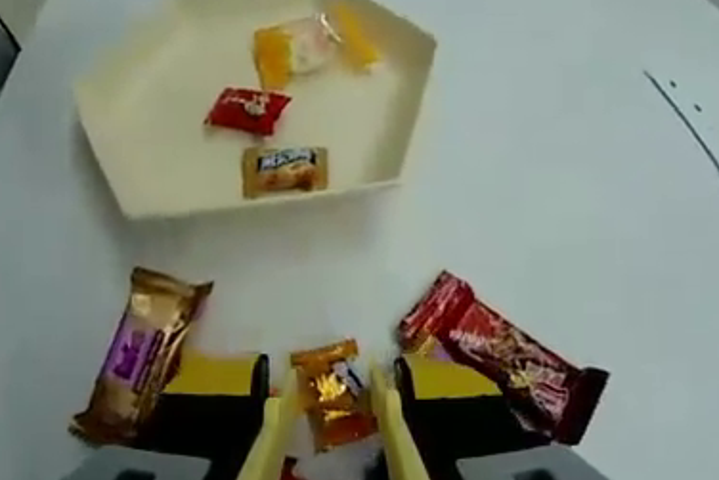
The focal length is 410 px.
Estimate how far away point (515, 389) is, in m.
0.14
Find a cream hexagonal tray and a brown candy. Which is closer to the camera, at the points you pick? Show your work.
Cream hexagonal tray: pixel (121, 94), depth: about 22.9 cm
Brown candy: pixel (283, 171), depth: about 19.3 cm
Comparison: 19.3 < 22.9
Closer to the camera: brown candy
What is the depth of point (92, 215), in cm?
18.8
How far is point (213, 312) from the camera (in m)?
0.16
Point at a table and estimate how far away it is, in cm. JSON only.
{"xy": [572, 56], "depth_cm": 29.7}
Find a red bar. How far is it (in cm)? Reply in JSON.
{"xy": [501, 352], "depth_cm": 14.5}
